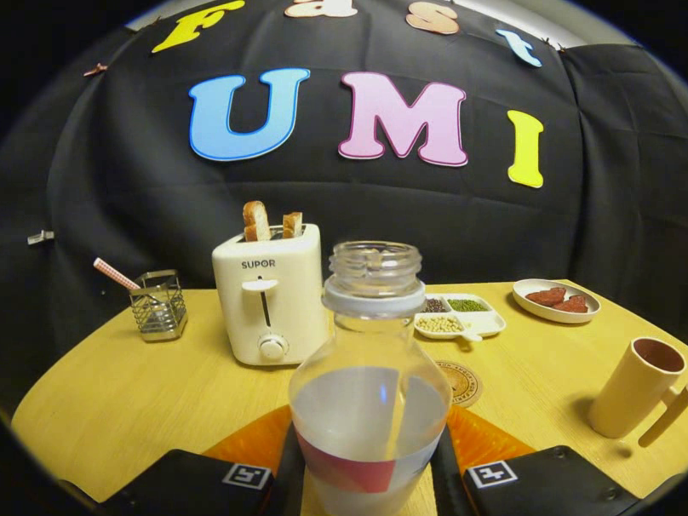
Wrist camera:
point <330, 192> distance to camera - 65cm
estimated depth of point <295, 352> - 31cm
the cream toaster range from camera - 29cm
coaster pixel - <461, 383>
